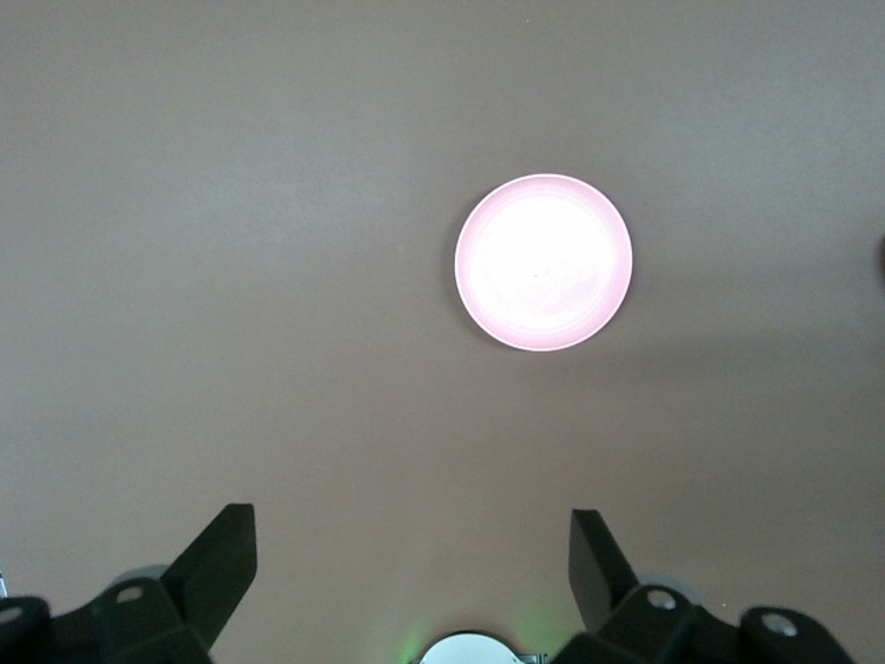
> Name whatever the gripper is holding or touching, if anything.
Nothing; the gripper is empty.
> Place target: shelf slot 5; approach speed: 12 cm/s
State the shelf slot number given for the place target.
The place target is shelf slot 5.
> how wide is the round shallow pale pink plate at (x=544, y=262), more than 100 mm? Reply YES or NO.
YES.
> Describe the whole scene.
A plain grey-brown surface fills most of the view, with a brightly lit, pale pink round object right of centre. Two black gripper fingers reach in from the bottom corners, spread apart with nothing between their tips. Part of a white rounded shape and a faint green glow show at the bottom edge, and a small dark patch is at the right edge.
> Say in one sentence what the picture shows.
A round, pale pink dish-like object sits on a plain grey-brown surface, with two black gripper fingers at the bottom of the view.
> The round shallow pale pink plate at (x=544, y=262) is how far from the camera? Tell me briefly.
Maybe 621 mm.
